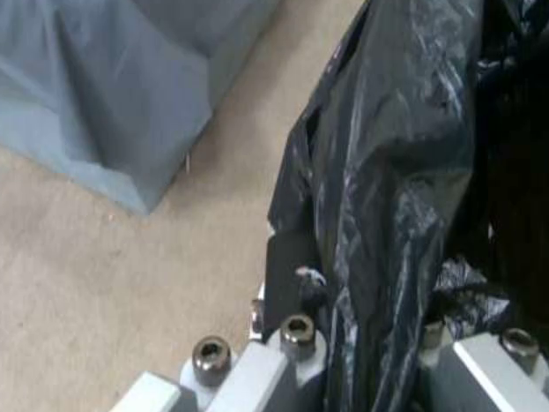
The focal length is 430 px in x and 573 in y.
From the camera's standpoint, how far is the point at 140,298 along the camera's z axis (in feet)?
1.779

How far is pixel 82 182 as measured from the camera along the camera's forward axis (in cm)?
62.8

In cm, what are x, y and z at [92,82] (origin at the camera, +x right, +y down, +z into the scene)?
(-17.1, -8.7, 41.0)

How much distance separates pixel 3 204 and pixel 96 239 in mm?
181

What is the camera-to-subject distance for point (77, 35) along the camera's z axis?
38.7cm

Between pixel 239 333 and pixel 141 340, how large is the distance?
119mm

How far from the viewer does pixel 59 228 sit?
24.33 inches

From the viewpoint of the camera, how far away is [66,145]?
421mm

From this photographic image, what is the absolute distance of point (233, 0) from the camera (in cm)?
54.9

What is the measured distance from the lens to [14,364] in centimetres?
52.5

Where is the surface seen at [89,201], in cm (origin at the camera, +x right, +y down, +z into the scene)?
(-26.8, -0.4, 63.2)

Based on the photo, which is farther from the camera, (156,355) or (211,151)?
(211,151)

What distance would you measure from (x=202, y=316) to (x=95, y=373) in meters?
0.132

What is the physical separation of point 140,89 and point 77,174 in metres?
0.248

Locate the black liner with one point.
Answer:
(391, 156)

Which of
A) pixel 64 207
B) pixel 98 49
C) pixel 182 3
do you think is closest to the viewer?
pixel 98 49

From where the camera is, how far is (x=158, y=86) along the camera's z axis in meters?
0.430

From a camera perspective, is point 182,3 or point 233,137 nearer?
point 182,3
